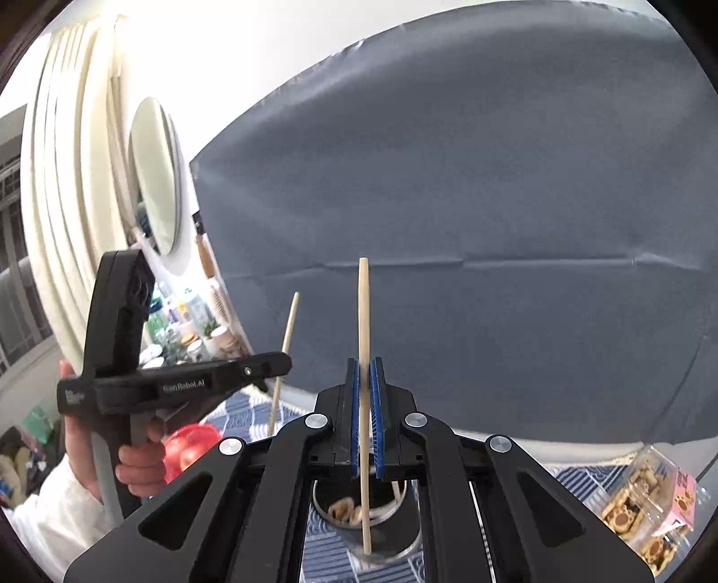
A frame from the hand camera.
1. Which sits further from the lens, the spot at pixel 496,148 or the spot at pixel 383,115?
The spot at pixel 383,115
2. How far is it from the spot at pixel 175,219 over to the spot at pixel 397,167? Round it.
About 68cm
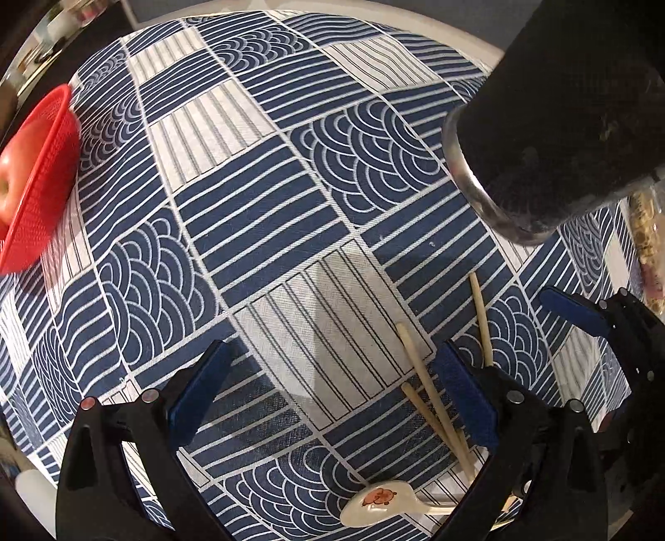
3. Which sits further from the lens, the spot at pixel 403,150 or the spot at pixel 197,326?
The spot at pixel 403,150
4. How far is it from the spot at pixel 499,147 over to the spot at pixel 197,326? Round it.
About 17cm
